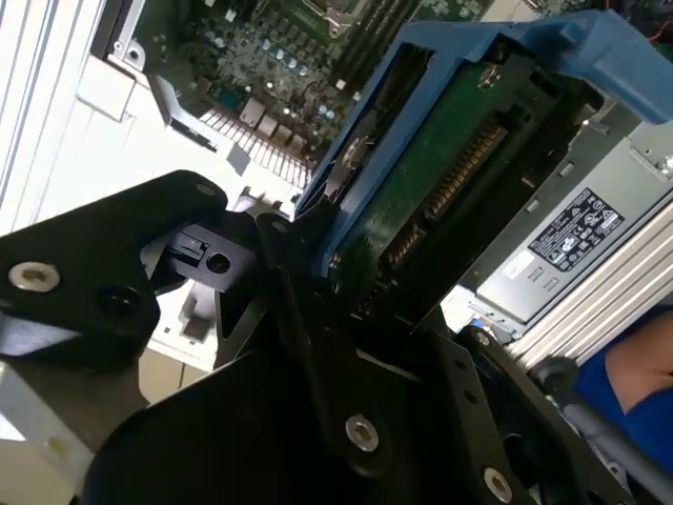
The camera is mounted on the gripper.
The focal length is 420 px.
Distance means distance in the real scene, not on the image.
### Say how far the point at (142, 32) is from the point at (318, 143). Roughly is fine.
8 inches

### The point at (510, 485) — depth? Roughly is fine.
3 inches

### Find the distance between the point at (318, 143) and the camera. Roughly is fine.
18 inches

